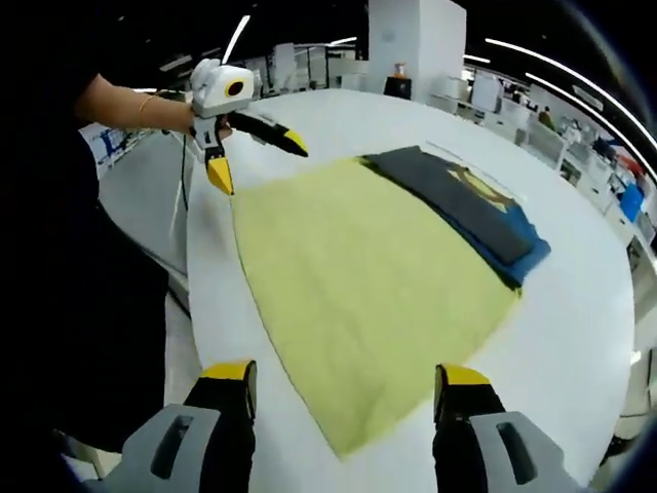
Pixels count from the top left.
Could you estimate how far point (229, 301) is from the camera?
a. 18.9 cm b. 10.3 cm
a
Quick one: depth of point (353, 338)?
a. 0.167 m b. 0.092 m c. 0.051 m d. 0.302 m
a
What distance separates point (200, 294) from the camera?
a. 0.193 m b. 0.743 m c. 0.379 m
a
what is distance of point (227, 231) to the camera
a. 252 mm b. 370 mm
a
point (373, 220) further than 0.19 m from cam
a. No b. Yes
b
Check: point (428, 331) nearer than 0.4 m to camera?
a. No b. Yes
b
